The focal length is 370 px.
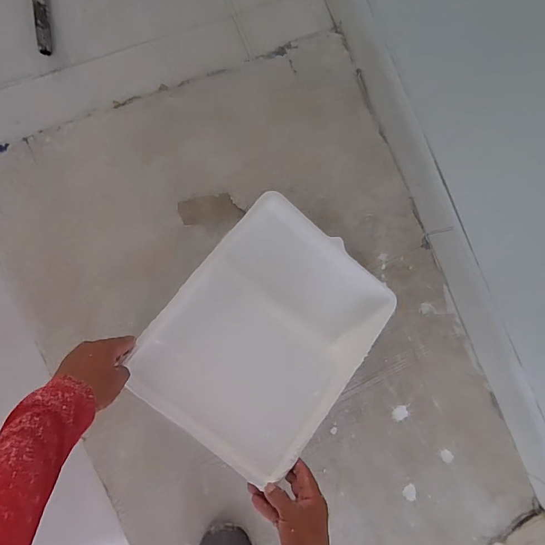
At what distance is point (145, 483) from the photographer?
60.7 cm

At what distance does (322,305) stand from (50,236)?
0.452 m

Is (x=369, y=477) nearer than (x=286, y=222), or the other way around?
(x=286, y=222)

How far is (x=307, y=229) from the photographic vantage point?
0.584 m

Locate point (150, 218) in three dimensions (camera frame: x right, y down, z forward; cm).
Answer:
(-20.7, -9.1, 61.8)

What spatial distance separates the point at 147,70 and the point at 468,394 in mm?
825

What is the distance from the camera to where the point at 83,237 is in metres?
0.597

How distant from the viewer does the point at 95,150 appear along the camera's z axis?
1.978ft

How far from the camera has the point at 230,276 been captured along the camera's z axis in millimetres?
553

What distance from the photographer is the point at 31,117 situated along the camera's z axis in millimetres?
588

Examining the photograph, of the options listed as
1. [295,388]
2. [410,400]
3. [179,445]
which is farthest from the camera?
[410,400]

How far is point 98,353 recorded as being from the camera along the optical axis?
0.434m

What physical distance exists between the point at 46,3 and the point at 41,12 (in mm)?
19

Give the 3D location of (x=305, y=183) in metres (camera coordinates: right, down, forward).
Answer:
(0.060, -0.160, 0.664)

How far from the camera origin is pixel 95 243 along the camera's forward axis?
59.9 cm

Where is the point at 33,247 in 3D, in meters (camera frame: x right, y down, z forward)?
(-0.385, -0.040, 0.581)

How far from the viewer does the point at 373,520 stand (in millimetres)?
656

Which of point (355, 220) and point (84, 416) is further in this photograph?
point (355, 220)

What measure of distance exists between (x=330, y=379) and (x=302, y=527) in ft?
0.653

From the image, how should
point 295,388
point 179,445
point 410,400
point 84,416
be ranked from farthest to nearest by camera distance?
point 410,400
point 179,445
point 295,388
point 84,416

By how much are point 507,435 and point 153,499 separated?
2.151 ft

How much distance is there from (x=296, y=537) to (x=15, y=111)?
29.26 inches
